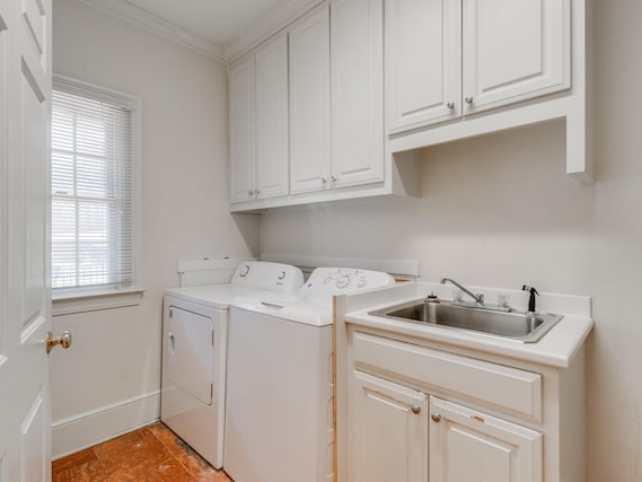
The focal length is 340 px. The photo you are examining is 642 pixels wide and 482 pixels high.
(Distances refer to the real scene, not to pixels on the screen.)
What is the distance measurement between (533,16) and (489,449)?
1.52 metres

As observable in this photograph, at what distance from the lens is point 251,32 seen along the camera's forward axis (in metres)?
2.43

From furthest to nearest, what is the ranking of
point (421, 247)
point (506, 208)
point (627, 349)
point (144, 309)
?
point (144, 309) > point (421, 247) > point (506, 208) > point (627, 349)

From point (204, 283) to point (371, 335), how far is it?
1620mm

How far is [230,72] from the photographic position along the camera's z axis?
8.89ft

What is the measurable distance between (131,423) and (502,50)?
2.90m

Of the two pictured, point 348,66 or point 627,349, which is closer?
point 627,349

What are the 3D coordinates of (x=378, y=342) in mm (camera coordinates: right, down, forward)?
(235, 414, 1403)

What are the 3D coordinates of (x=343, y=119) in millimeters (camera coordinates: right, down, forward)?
(125, -671, 1897)

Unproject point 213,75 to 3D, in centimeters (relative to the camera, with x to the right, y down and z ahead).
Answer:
(-83, -129, 268)

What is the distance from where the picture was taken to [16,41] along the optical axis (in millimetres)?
748

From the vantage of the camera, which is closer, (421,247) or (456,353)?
(456,353)

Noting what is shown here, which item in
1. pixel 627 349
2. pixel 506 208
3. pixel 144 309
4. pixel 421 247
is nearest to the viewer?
pixel 627 349

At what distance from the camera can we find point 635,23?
4.39 feet

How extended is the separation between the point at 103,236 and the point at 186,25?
155 centimetres

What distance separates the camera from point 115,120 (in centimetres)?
223

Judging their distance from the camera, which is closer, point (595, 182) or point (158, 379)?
point (595, 182)

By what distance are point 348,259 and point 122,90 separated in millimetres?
1825

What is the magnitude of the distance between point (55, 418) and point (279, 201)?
182cm

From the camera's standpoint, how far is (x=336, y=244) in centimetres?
239

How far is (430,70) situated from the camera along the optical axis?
1.53m

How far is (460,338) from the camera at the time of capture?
3.80ft

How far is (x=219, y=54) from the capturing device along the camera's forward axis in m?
2.68
